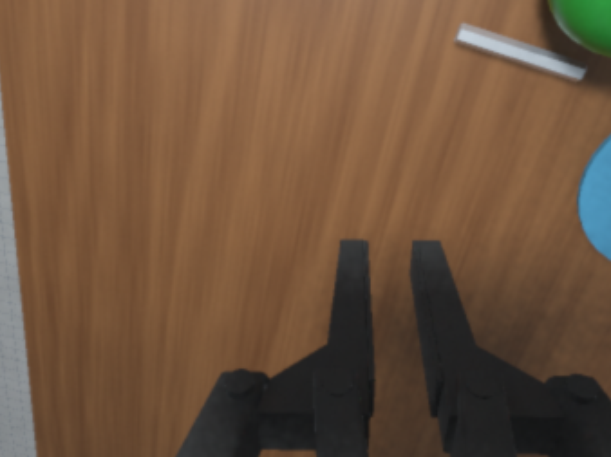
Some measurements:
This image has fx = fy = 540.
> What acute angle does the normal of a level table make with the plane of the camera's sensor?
58°
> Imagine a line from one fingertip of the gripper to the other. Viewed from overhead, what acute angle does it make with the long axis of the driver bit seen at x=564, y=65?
17°
